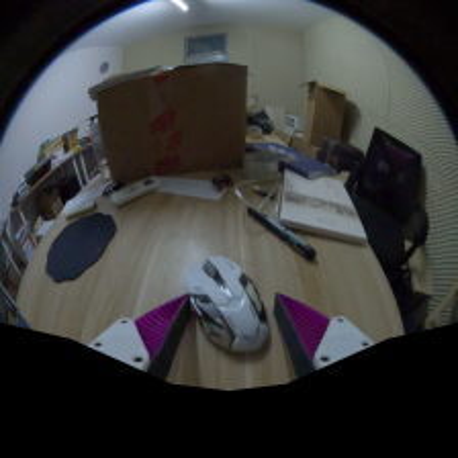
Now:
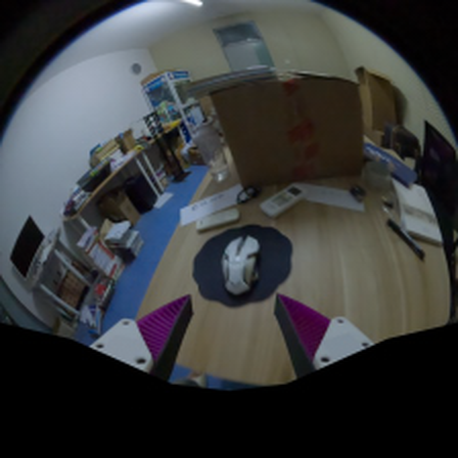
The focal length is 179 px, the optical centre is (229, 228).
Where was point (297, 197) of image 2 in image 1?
[147, 187]
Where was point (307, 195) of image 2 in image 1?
[161, 185]
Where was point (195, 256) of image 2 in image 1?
[54, 239]
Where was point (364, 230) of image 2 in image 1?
[207, 219]
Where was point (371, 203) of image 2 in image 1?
[234, 192]
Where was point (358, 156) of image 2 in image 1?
[239, 147]
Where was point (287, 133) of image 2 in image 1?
[149, 124]
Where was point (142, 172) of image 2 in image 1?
[75, 173]
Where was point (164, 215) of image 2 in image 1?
hidden
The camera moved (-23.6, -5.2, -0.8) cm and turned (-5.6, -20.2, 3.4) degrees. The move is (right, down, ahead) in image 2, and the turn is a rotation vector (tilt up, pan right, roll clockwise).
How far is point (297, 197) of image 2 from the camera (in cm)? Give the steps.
In image 1: (147, 187)
Lens distortion: too large to triangulate
Depth by eye ≈ 43.3 cm
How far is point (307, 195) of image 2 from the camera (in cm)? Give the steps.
In image 1: (161, 185)
Lens distortion: too large to triangulate
Depth by eye ≈ 45.1 cm
